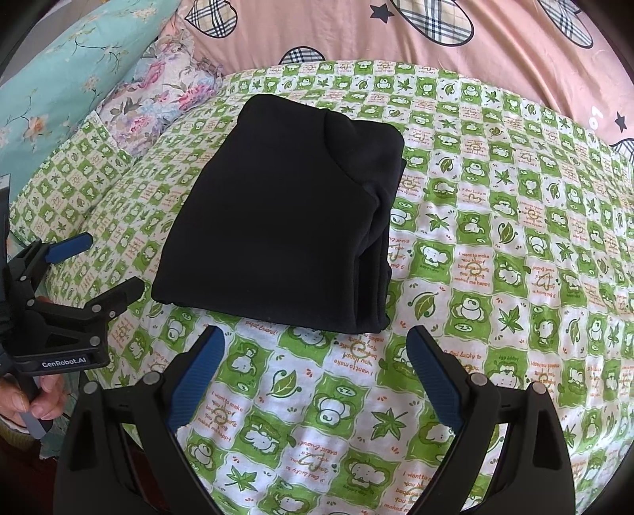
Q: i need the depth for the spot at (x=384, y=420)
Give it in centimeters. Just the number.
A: 14.0
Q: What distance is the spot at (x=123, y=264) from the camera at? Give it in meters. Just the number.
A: 0.268
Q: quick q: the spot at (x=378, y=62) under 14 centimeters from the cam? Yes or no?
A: no
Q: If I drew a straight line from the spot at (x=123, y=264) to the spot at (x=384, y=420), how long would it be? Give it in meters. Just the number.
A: 0.360
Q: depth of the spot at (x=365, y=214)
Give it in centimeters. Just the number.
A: 16.0
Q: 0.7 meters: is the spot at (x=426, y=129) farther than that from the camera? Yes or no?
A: no
